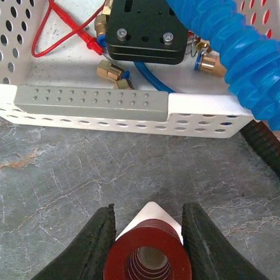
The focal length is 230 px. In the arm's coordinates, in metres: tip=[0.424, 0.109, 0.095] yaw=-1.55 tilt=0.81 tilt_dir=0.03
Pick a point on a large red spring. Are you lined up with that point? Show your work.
Large red spring: pixel (147, 260)
Spot straight below the gripper: (144, 217)
Error right in the image ≈ 0.001 m
Error up in the image ≈ -0.018 m
Image right, in the arm's axes = (cos(yaw), sin(yaw)) = (cos(-1.55), sin(-1.55)) = (0.021, -1.000)
Image up, in the arm's axes = (-sin(yaw), cos(yaw)) = (1.000, 0.021)
Move = error right * image right + error up * image up = 0.001 * (0.021, -1.000) + (-0.018) * (1.000, 0.021) = (-0.018, -0.001) m
Target = tip + move = (0.424, 0.109) + (-0.018, -0.001) = (0.406, 0.108) m
Distance to move = sqrt((-0.018)^2 + (-0.001)^2) = 0.018 m
Lined up (within 0.02 m)? 0.018 < 0.02, so yes
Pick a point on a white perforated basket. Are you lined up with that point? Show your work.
White perforated basket: pixel (91, 105)
Spot straight below the gripper: (144, 217)
Error right in the image ≈ -0.026 m
Error up in the image ≈ 0.052 m
Image right, in the arm's axes = (cos(yaw), sin(yaw)) = (cos(-1.55), sin(-1.55)) = (0.021, -1.000)
Image up, in the arm's axes = (-sin(yaw), cos(yaw)) = (1.000, 0.021)
Move = error right * image right + error up * image up = -0.026 * (0.021, -1.000) + 0.052 * (1.000, 0.021) = (0.051, 0.027) m
Target = tip + move = (0.424, 0.109) + (0.051, 0.027) = (0.475, 0.136) m
Distance to move = sqrt(0.051^2 + 0.027^2) = 0.058 m
Lined up (within 0.02 m)? 0.058 >= 0.02, so no
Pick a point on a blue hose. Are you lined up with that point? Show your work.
Blue hose: pixel (260, 69)
Spot straight below the gripper: (144, 217)
Error right in the image ≈ 0.046 m
Error up in the image ≈ 0.054 m
Image right, in the arm's axes = (cos(yaw), sin(yaw)) = (cos(-1.55), sin(-1.55)) = (0.021, -1.000)
Image up, in the arm's axes = (-sin(yaw), cos(yaw)) = (1.000, 0.021)
Move = error right * image right + error up * image up = 0.046 * (0.021, -1.000) + 0.054 * (1.000, 0.021) = (0.055, -0.045) m
Target = tip + move = (0.424, 0.109) + (0.055, -0.045) = (0.479, 0.064) m
Distance to move = sqrt(0.055^2 + (-0.045)^2) = 0.071 m
Lined up (within 0.02 m)? 0.071 >= 0.02, so no
